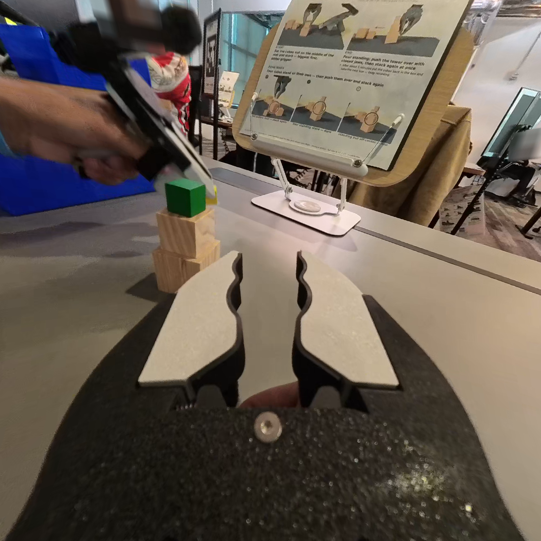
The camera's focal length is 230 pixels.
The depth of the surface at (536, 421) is 19 centimeters.
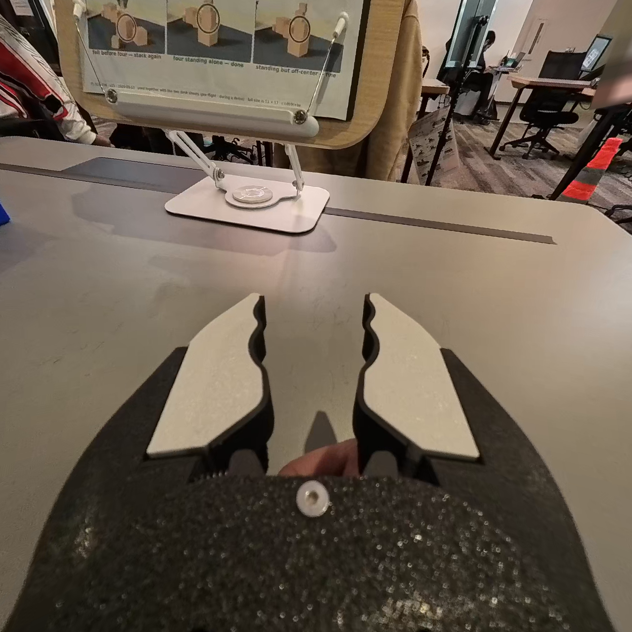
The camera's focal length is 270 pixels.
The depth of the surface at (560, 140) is 414 centimeters.
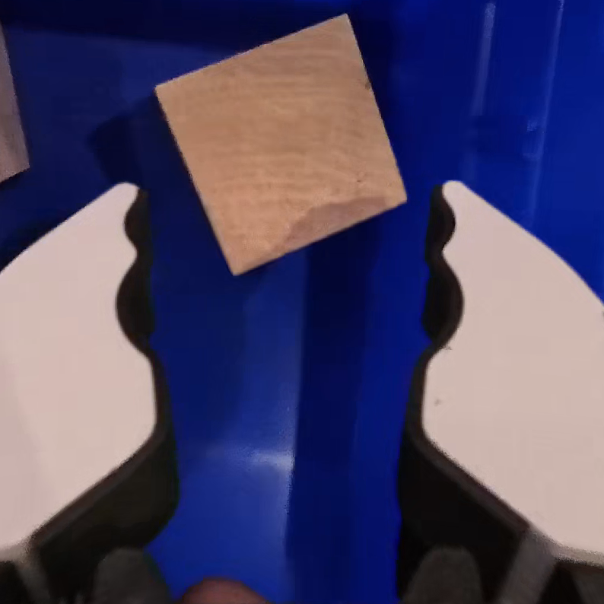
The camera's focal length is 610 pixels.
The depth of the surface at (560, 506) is 7 centimeters.
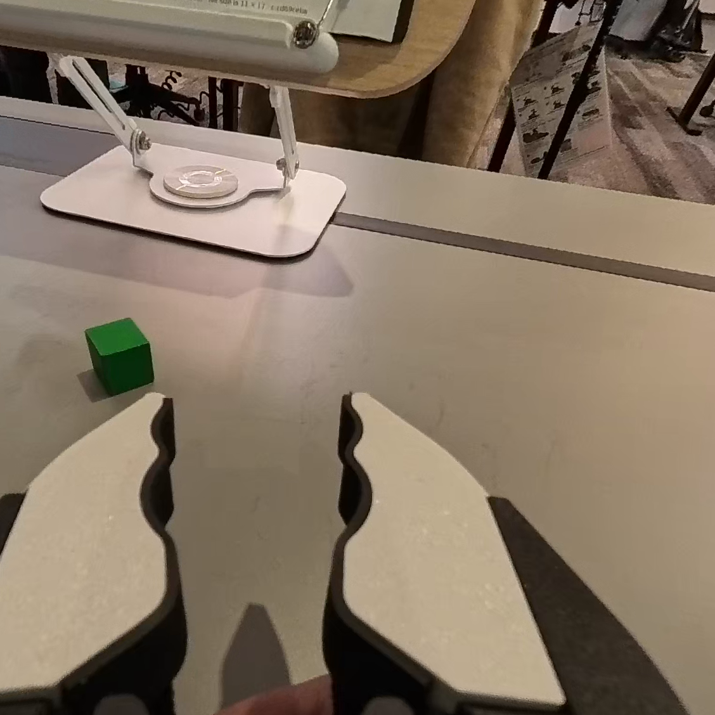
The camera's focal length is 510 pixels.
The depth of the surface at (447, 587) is 7 centimeters.
